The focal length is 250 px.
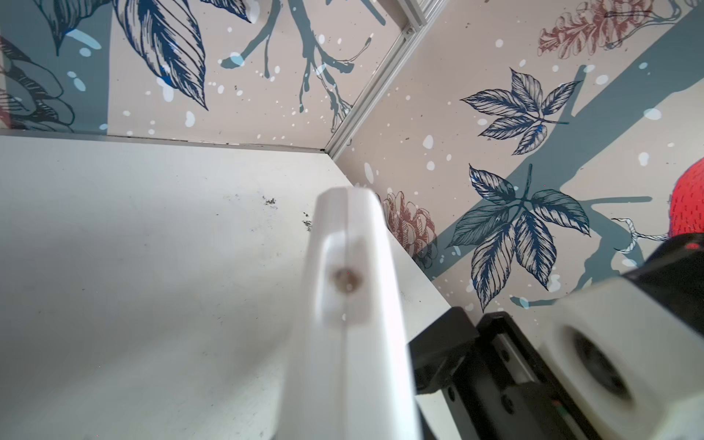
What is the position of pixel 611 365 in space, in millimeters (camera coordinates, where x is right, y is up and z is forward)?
(81, -44, 77)

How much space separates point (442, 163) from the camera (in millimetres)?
675

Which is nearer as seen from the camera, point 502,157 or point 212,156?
point 212,156

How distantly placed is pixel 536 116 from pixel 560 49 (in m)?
0.125

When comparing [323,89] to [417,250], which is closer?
[323,89]

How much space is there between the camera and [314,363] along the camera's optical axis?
0.072 metres

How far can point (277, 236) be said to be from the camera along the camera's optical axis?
43.4cm

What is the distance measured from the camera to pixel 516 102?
567 millimetres

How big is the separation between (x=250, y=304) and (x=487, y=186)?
23.27 inches

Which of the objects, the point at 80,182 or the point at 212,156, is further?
the point at 212,156

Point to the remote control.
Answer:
(350, 304)

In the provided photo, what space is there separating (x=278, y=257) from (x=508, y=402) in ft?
1.135

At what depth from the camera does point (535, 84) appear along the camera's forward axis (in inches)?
21.40

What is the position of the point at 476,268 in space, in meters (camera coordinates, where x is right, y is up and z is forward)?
(0.343, -0.136, 0.675)

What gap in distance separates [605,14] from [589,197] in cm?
33.0

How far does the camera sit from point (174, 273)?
0.294 meters

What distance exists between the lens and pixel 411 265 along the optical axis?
2.202ft

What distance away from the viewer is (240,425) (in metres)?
0.245
